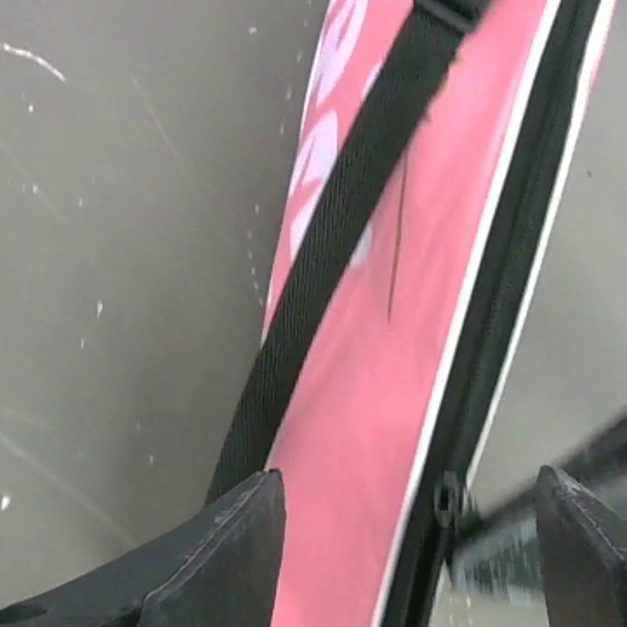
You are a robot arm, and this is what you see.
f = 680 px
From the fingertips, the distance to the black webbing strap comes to 14.2 cm.
